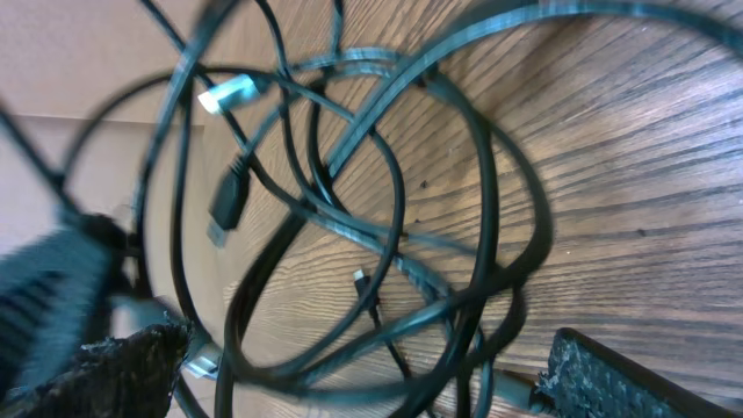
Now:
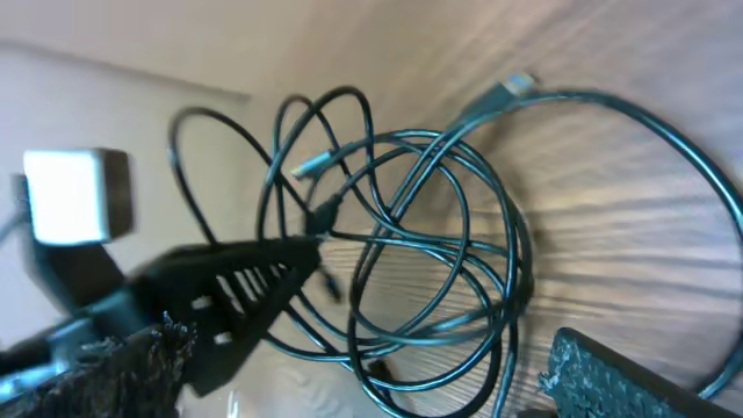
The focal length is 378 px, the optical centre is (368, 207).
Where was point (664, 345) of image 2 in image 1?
[582, 296]
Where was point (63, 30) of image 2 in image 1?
out of view
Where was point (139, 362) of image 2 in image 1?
on the gripper
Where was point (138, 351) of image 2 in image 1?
on the gripper
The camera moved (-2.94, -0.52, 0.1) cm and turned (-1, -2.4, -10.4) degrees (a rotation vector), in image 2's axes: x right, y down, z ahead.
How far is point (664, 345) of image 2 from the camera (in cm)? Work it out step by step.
In image 1: (582, 296)
Lens distortion: small
Without the rotation = (582, 296) rotated by (1, 2.4, 10.4) degrees = (583, 330)
Disparity in x = 583 - 664 = -81 px
Pixels from centre = 583 - 368 = 215 px
Depth = (focal length * move right - pixels from centre * move ahead) / disparity = (378 * (-2.94) - 215 * 0.1) / (-81) = (-1111.32 - 21.5) / (-81) = -1132.82 / (-81) = 14.0 cm
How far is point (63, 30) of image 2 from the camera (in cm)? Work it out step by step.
In image 1: out of view, so can't triangulate
Depth by eye: about 66.9 cm
